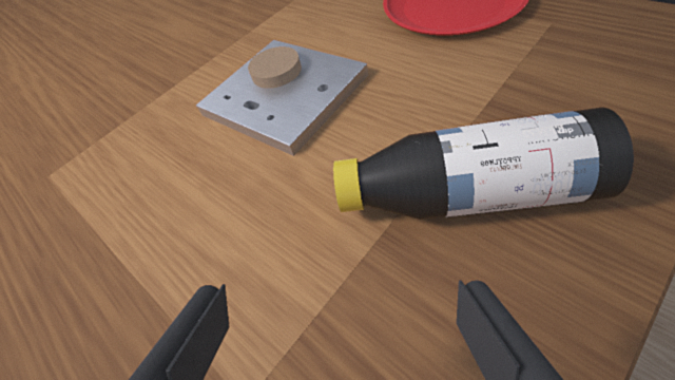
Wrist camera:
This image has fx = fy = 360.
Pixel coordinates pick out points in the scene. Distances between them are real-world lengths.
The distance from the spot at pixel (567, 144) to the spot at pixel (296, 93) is 19.4 centimetres.
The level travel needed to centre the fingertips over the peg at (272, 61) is 24.4 centimetres.
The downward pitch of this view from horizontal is 52°.
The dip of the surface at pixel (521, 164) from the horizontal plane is 39°.
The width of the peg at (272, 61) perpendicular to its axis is 4.4 centimetres.
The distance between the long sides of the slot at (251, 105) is 0.8 centimetres.
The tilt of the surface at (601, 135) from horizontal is 18°.
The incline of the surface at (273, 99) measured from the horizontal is 0°.
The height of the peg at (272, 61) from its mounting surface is 1.0 centimetres.
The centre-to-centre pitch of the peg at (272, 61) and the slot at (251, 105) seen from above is 4.4 centimetres.
